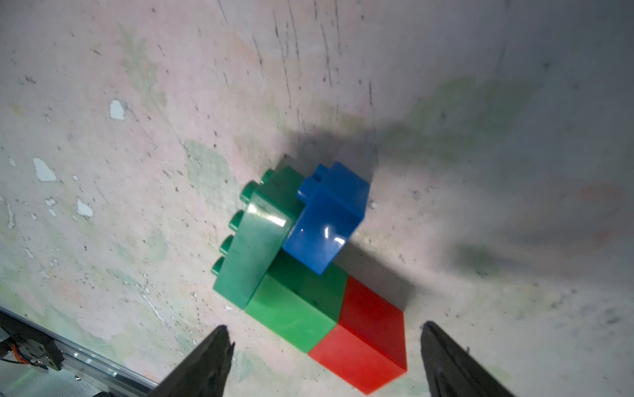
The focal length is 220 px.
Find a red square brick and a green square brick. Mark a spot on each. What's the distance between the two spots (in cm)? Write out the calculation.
Red square brick: at (362, 352), depth ≈ 10.8 cm
Green square brick: at (296, 302), depth ≈ 10.5 cm
Gap in the image plane ≈ 4.0 cm
Depth gap = 10.8 - 10.5 = 0.3 cm
Distance = √(gap in the image plane² + depth gap²) = √(4.0² + 0.3²) = 4.0 cm
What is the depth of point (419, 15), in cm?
7.7
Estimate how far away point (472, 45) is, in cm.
7.6
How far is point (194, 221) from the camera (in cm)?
14.4
